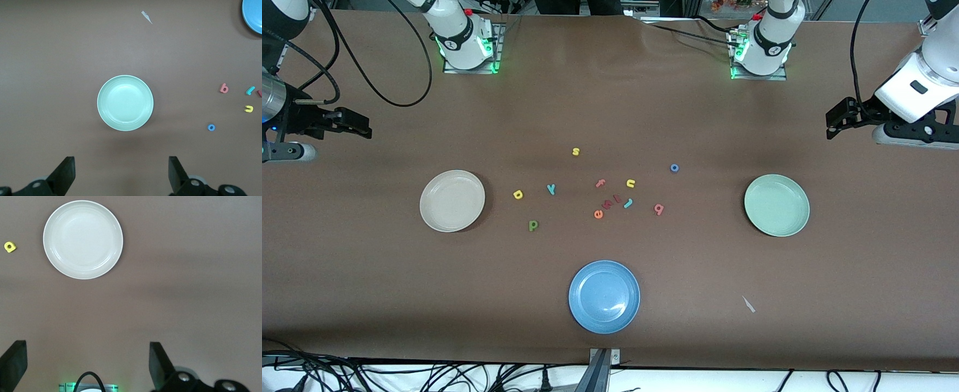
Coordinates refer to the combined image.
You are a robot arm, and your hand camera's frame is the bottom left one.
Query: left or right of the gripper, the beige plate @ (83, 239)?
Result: Left
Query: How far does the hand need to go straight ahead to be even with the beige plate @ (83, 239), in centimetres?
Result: 38.7 cm
